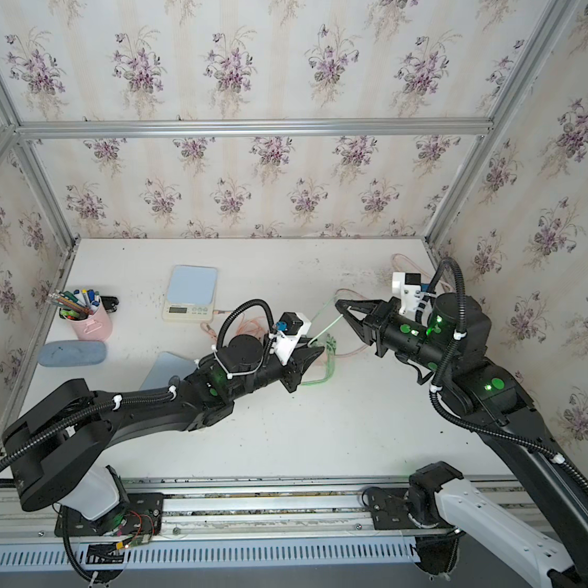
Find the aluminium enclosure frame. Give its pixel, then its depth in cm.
(488, 129), 96.0 cm
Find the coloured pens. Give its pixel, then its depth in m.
(77, 304), 0.940 m
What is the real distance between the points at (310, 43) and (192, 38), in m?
0.262
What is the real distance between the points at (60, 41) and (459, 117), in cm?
95.6
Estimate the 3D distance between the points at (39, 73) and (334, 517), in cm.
113.4
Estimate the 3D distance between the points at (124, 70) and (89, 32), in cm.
9.5
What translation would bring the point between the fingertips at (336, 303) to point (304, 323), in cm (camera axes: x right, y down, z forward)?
-6.2, 3.1, -3.1
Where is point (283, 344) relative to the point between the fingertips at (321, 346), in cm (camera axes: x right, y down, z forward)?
-8.3, -2.0, -8.2
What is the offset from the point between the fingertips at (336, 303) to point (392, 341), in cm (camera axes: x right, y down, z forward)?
6.6, 5.3, -8.5
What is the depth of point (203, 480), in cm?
80.6
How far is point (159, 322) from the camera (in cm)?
103.1
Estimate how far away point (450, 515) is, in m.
0.615
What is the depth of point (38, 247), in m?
1.091
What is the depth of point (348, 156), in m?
1.063
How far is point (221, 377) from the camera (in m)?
0.604
